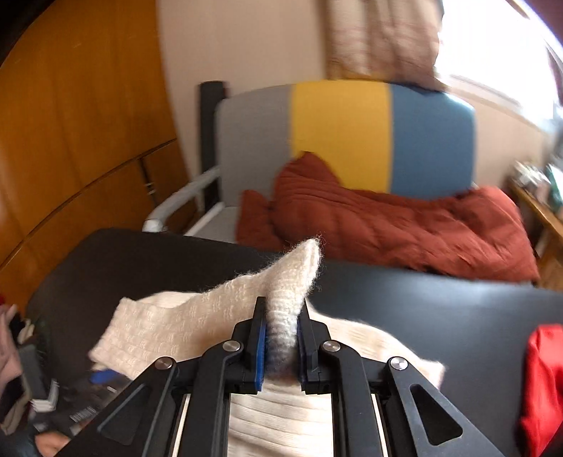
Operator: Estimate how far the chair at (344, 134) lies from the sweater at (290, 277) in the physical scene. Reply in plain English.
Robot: roughly 75.0 cm
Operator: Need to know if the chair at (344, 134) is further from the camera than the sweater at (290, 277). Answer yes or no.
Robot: Yes
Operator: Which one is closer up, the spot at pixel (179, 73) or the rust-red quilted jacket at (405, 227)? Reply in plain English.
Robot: Looks like the rust-red quilted jacket at (405, 227).
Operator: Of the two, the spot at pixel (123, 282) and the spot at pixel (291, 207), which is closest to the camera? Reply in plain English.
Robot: the spot at pixel (123, 282)
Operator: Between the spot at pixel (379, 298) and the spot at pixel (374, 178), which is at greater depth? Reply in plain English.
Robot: The more distant is the spot at pixel (374, 178).
